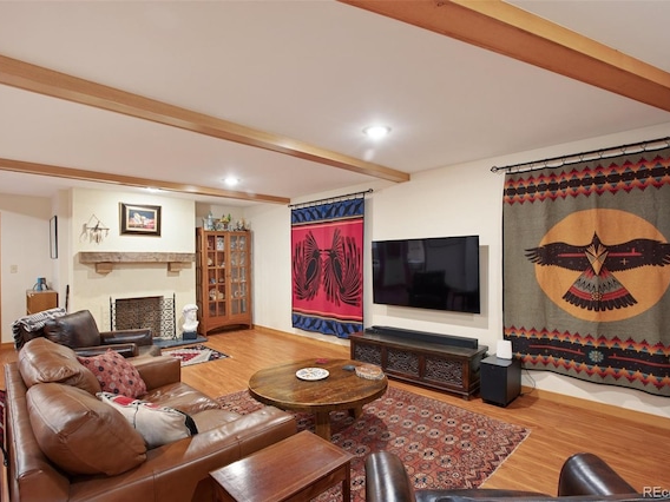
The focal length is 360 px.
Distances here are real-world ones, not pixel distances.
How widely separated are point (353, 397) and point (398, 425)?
68cm

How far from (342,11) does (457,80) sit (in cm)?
90

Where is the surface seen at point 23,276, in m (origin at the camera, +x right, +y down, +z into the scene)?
(-5.05, 0.41, 5.92)

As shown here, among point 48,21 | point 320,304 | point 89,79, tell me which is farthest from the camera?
point 320,304

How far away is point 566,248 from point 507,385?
1.33 metres

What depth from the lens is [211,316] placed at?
21.4ft

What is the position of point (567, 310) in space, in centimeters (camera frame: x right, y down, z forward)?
(206, 53, 313)

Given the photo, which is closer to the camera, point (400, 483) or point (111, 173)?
point (400, 483)

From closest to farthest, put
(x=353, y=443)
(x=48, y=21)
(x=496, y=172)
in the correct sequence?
(x=48, y=21), (x=353, y=443), (x=496, y=172)

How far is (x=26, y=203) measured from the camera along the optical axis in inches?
232

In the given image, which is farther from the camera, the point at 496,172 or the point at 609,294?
the point at 496,172

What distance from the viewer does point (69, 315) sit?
3.45 m

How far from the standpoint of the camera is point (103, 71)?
2.03 metres

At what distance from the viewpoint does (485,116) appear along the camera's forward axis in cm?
262

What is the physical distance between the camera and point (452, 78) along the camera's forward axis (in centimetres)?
209

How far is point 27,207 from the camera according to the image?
591 cm

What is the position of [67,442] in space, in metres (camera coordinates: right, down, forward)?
(-0.90, 0.65, 1.23)

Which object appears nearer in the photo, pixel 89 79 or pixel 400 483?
pixel 400 483

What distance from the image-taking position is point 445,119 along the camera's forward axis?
8.85 feet

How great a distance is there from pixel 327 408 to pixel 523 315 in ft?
7.19

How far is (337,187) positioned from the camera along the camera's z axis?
5324mm

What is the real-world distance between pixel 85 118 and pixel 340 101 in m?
1.86

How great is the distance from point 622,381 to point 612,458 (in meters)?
0.78
